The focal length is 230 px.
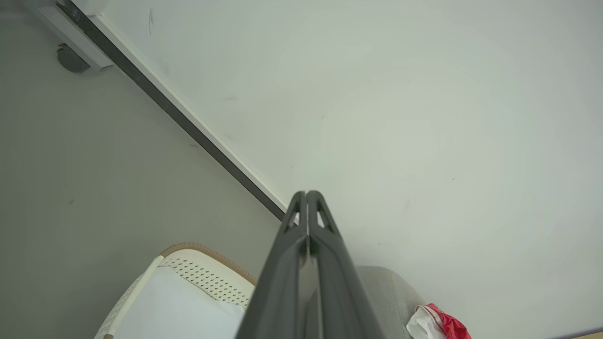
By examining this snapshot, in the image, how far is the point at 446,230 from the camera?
0.84m

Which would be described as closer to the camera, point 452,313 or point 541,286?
point 541,286

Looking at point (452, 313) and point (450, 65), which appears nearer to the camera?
point (450, 65)

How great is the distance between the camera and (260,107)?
658 mm

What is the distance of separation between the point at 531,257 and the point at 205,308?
1.18 m

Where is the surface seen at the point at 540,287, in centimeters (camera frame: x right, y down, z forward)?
(106.4, 48.4, 96.7)

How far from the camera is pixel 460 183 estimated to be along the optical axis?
72.6 centimetres

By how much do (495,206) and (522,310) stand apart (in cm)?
77.7

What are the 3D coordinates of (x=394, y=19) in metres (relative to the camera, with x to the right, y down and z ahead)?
(0.209, -0.366, 0.511)

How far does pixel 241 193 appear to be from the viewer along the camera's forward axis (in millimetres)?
803

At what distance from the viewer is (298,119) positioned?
0.67 metres

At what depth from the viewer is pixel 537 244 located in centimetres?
83.0

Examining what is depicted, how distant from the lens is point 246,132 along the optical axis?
2.322ft

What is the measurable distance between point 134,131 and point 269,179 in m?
0.41

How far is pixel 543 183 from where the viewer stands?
0.69 metres

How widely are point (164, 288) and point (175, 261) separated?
5.7cm

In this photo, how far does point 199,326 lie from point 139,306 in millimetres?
125

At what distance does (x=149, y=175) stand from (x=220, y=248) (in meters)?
0.26

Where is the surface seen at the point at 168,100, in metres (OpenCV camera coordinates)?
(-0.392, -0.231, 0.663)

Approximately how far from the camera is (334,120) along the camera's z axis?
2.159 feet

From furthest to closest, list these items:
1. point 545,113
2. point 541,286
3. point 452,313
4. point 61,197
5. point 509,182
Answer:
point 452,313 → point 541,286 → point 509,182 → point 545,113 → point 61,197

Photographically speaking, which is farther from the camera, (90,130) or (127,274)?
(90,130)

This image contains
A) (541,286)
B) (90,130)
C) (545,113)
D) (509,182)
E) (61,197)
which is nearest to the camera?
(61,197)
